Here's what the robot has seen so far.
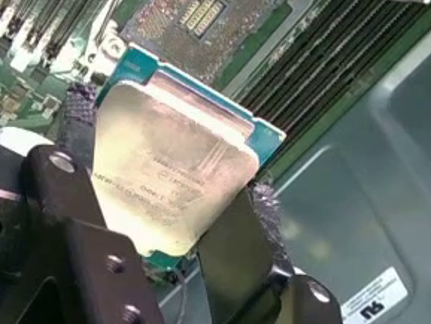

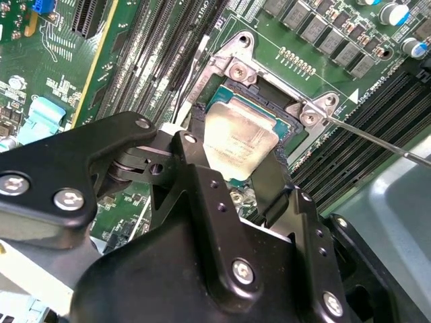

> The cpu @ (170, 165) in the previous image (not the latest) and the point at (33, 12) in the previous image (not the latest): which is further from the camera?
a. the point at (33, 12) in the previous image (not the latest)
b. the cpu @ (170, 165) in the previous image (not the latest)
a.
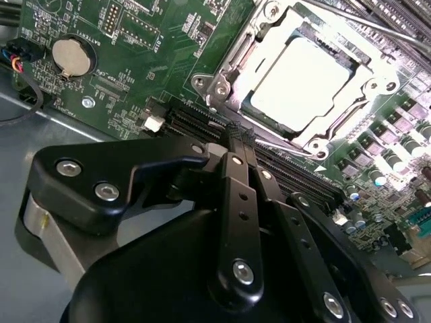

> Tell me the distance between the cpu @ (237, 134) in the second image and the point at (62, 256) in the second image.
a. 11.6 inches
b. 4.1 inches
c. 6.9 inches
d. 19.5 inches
b.
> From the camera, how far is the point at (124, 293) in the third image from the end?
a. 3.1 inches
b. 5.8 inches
a.
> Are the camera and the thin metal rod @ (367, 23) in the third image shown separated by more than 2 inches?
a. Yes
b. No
a.
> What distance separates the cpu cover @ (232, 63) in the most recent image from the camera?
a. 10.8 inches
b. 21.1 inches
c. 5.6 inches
c.
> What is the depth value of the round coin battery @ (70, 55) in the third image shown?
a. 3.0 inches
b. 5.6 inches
b.
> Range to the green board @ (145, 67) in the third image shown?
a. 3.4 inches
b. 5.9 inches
b.
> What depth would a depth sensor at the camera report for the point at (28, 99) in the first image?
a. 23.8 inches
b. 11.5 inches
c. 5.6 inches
b.
